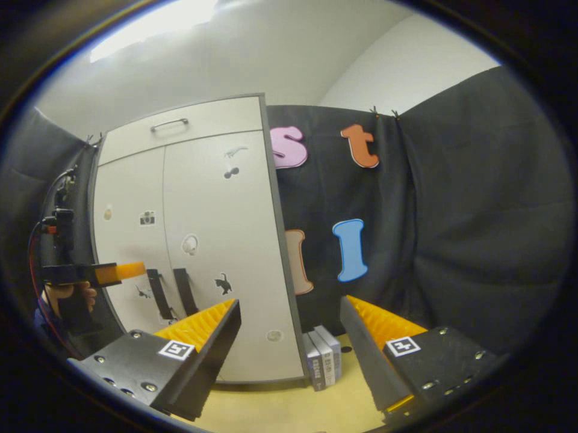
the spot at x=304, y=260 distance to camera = 772 mm
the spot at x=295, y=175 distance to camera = 808 mm
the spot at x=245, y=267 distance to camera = 379 mm
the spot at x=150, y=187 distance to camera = 361 mm
